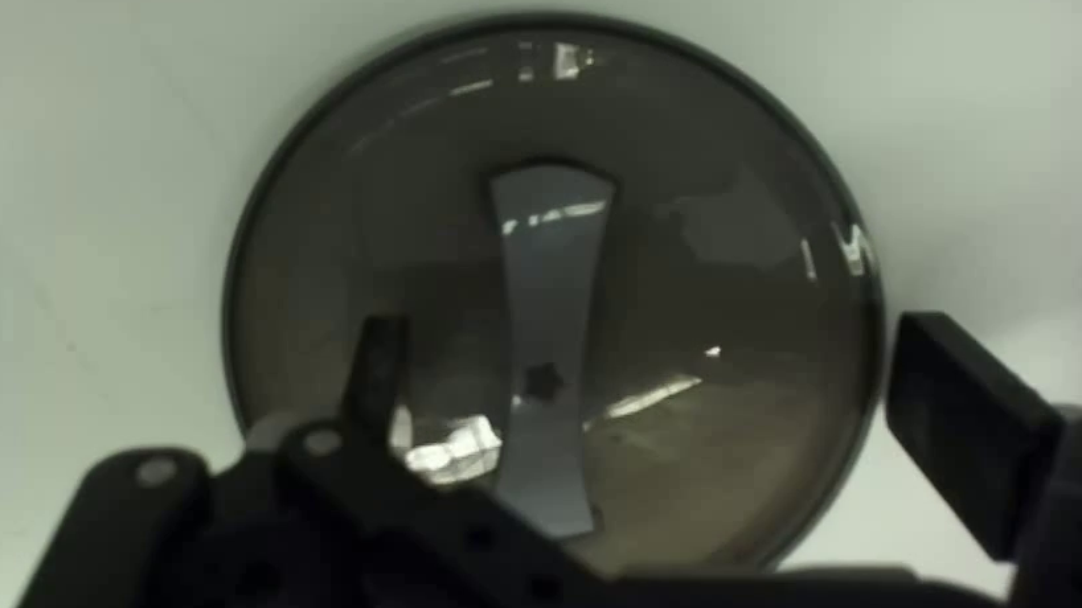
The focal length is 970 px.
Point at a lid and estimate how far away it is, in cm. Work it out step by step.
Pixel: (548, 189)
Endpoints: (276, 158), (873, 401)
Size in the image = √((873 - 276)² + (401 - 158)²) = 645 px
Actual size ≈ 10.9 cm
Depth = focal length · actual size / size in the image = 970 · 10.9 / 645 = 16.4 cm
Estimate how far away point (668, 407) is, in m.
0.17
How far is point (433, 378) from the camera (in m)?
0.17
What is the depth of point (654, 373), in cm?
16.5
